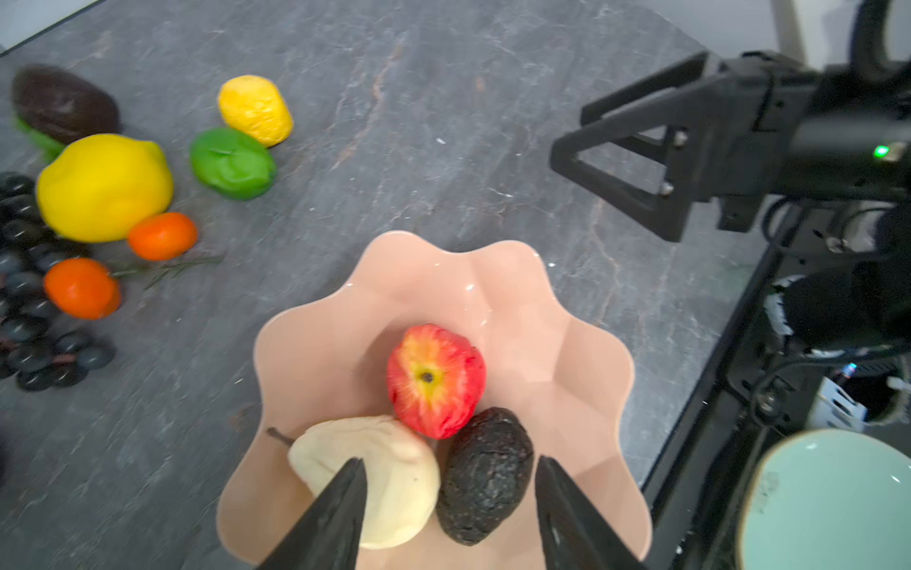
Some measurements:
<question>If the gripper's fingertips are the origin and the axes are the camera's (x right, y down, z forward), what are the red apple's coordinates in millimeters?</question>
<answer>(-10, -4, 102)</answer>
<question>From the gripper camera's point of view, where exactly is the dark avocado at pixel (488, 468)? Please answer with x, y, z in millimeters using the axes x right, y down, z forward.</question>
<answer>(22, 101, 193)</answer>
